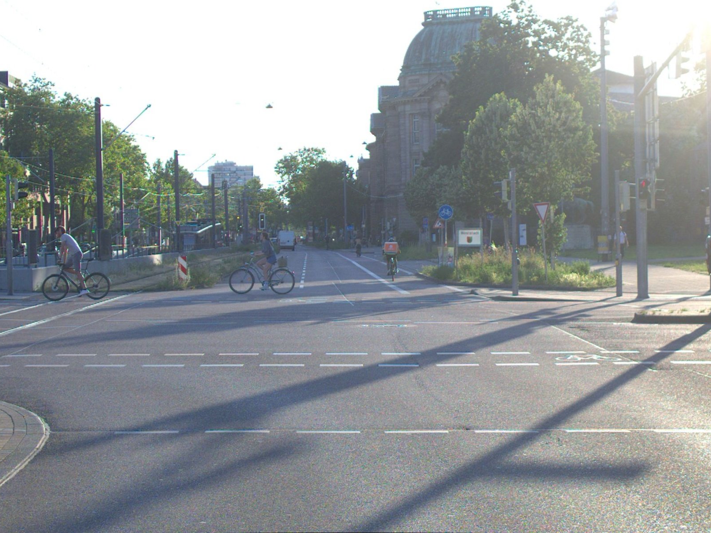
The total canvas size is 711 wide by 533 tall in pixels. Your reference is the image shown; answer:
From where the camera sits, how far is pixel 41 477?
32.3 ft

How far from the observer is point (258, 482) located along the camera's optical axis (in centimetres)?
962

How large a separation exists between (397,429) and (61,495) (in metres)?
3.70

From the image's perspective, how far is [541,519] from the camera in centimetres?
834

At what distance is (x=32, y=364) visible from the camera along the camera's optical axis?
61.1 ft

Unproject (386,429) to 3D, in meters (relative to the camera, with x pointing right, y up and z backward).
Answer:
(0.25, -1.30, -12.25)

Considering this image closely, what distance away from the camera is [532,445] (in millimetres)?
11364

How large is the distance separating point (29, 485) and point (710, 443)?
5090mm

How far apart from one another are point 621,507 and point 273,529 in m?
2.12

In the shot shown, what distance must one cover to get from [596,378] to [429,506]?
798cm

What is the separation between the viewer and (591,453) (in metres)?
10.9

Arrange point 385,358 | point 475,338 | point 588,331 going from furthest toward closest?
point 588,331 → point 475,338 → point 385,358

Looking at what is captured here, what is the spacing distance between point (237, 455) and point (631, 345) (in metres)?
11.6

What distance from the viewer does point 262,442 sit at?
11.4 metres

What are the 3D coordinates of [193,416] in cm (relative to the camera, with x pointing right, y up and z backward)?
(-139, -128, -1306)

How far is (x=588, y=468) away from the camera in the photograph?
33.9 ft

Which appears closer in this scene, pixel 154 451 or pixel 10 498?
pixel 10 498

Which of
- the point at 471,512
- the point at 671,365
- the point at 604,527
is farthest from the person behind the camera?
the point at 671,365

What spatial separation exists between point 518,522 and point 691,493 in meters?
1.55

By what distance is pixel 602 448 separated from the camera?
11.2 meters

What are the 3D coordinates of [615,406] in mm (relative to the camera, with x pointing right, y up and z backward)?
(2369, -1268, -13897)

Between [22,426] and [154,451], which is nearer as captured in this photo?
[154,451]

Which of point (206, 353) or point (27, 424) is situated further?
point (206, 353)
